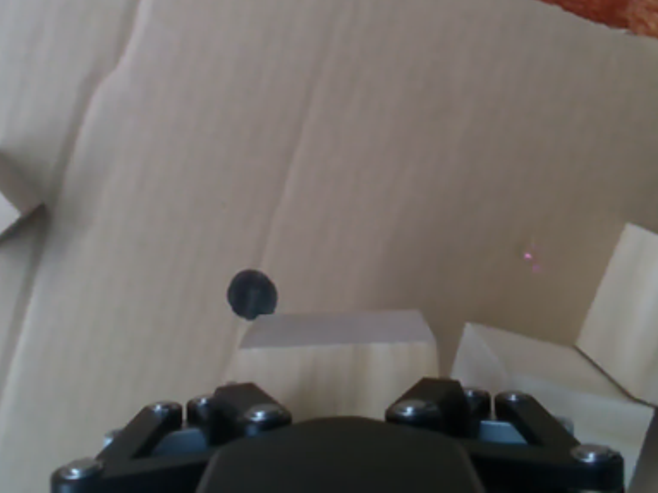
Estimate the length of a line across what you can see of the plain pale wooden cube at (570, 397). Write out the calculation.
Actual size ≈ 8.1 cm
Edge pixels: (463, 333), (643, 441)
Size in pixels = √((643 - 463)² + (441 - 333)²) = 210 px
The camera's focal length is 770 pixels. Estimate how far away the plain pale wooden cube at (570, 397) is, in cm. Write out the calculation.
Depth = focal length · actual size / size in pixels = 770 · 8.1 / 210 = 29.7 cm
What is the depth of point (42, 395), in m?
0.330
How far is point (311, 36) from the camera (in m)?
0.323
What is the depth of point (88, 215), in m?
0.322
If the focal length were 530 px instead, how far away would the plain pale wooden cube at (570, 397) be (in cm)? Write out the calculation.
Depth = focal length · actual size / size in pixels = 530 · 8.1 / 210 = 20.4 cm
